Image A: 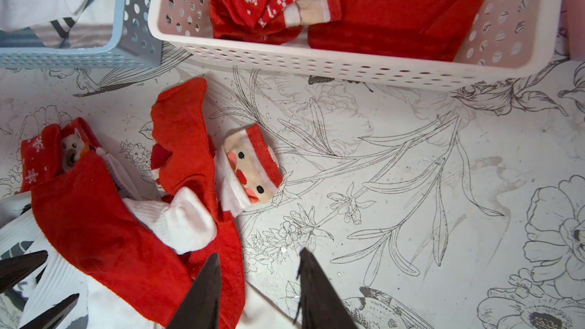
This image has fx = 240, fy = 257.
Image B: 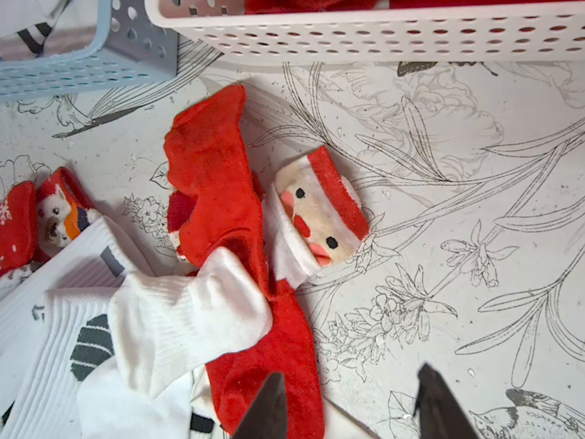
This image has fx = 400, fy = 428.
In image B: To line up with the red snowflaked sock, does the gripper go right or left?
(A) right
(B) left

(B)

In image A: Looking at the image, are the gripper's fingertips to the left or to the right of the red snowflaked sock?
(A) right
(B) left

(B)

